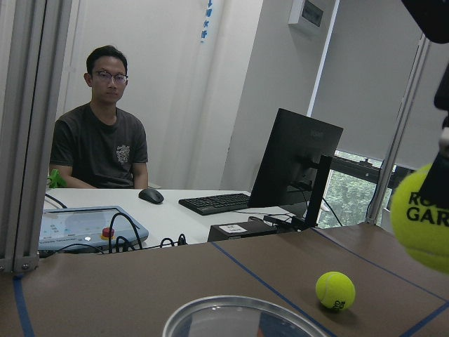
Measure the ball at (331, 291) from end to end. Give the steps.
Real size ≈ 6.8 cm
Edges: (316, 291), (355, 291)
Apparent size = 355 - 316 = 39 px
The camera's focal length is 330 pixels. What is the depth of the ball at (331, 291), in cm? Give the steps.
Depth = focal length · real size / apparent size = 330 · 6.8 / 39 = 57.5 cm
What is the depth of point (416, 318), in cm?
63.3
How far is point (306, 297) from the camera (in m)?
0.62
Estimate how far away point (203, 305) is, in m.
0.52
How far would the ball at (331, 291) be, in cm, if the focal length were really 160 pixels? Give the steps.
Depth = focal length · real size / apparent size = 160 · 6.8 / 39 = 27.9 cm
